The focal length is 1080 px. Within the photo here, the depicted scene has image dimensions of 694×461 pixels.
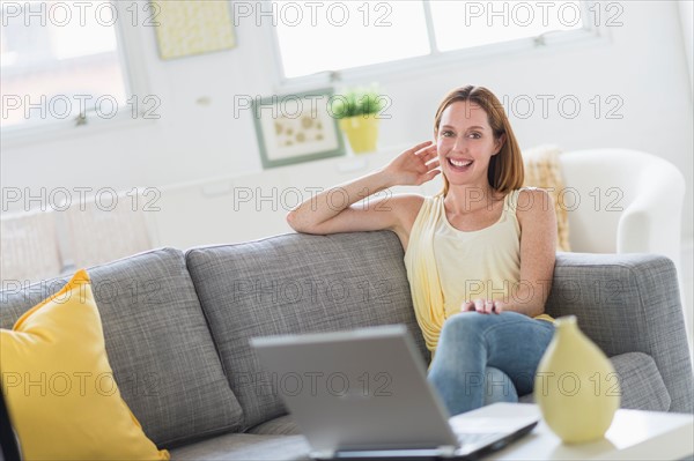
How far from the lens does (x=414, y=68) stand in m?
5.03

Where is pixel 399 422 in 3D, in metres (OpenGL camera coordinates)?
(0.08, -0.30, -1.71)

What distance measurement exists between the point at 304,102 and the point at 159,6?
2.67 ft

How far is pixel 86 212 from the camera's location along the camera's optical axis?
14.3 ft

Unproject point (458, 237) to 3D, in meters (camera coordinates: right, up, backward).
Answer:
(0.29, -0.02, -2.79)

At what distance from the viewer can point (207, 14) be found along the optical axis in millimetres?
4809

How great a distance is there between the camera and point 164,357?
2.46 m

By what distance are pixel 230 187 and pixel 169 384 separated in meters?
2.10

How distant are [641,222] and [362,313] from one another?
118 cm

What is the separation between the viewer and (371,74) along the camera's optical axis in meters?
5.03

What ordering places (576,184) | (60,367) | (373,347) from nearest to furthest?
(373,347) → (60,367) → (576,184)

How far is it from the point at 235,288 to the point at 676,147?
3.13 metres

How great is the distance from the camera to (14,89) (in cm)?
481

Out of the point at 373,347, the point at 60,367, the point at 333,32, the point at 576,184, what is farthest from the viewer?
the point at 333,32

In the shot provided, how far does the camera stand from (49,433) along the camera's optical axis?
2143 mm

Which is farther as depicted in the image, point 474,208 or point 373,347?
point 474,208

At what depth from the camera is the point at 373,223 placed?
2.90 m

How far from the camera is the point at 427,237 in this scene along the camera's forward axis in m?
2.82

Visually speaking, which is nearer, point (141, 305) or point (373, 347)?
point (373, 347)

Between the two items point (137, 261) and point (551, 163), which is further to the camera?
point (551, 163)

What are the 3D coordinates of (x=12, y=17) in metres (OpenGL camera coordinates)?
(-1.49, 0.95, -4.82)

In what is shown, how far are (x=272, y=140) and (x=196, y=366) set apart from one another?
223 centimetres

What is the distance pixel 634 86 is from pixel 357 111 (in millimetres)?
1438
